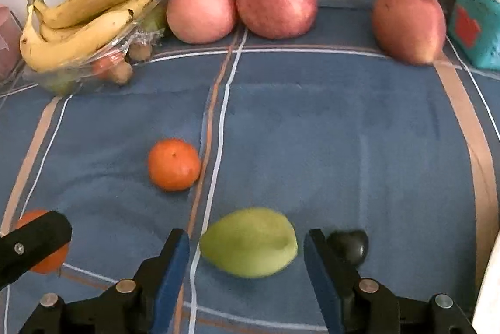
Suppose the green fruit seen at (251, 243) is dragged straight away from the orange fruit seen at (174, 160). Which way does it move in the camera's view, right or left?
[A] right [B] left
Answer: A
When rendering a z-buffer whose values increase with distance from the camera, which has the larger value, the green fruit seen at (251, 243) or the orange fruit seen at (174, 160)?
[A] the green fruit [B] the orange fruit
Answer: B
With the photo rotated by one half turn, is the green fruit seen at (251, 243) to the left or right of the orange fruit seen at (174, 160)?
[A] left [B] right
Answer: A
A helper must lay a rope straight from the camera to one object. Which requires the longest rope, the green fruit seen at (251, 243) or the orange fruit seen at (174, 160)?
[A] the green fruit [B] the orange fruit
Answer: B
